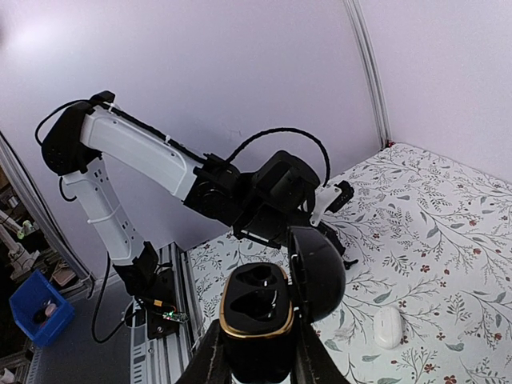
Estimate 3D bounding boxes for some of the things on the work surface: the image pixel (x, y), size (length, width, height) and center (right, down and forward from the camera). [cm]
1. white computer mouse: [387, 321]; [6.0, 3.8, 2.4]; [18.4, 19.2, 31.7] cm

